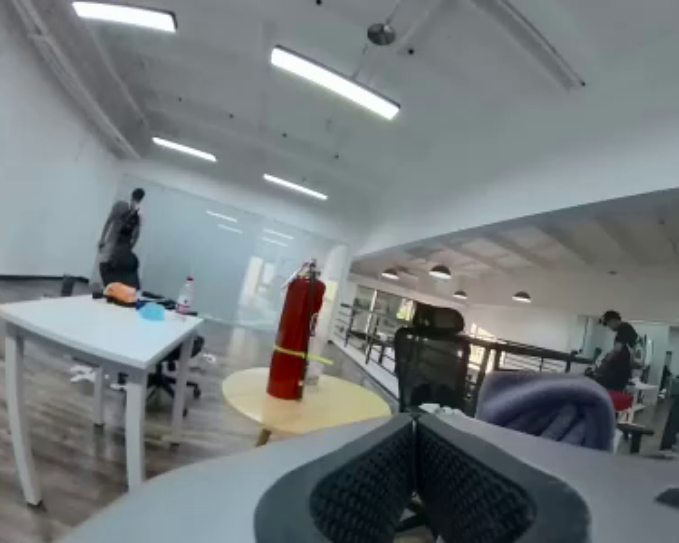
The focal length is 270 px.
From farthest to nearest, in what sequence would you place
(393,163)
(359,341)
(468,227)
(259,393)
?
(359,341), (393,163), (468,227), (259,393)

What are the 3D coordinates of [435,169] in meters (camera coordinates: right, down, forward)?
(1.414, -1.604, 3.891)

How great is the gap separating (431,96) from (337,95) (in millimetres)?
1352

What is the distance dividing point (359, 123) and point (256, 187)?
295.1 centimetres

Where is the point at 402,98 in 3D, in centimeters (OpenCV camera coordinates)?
(72.6, -229.0, 321.2)

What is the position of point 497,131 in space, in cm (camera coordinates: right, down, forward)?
(176.9, -171.3, 267.6)

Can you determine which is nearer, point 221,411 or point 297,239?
point 221,411

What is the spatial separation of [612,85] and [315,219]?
575.5cm

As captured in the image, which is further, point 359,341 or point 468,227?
point 359,341

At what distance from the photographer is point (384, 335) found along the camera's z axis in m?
5.06

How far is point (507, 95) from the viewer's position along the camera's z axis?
7.862ft

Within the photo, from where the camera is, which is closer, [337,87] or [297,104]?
[337,87]

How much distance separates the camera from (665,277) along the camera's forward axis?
8.974ft

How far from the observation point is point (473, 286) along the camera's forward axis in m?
5.55

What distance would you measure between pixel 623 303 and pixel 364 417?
19.324ft

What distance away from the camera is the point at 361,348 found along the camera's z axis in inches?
213.91

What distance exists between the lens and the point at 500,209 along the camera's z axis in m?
2.36

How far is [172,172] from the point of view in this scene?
18.598ft

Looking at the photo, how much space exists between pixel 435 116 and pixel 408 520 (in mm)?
4167

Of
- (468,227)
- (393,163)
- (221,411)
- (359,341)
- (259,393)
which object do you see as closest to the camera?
(259,393)

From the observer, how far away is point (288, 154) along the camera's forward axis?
5501 millimetres

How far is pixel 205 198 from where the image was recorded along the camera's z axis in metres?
5.83

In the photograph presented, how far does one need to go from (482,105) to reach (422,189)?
5.255ft
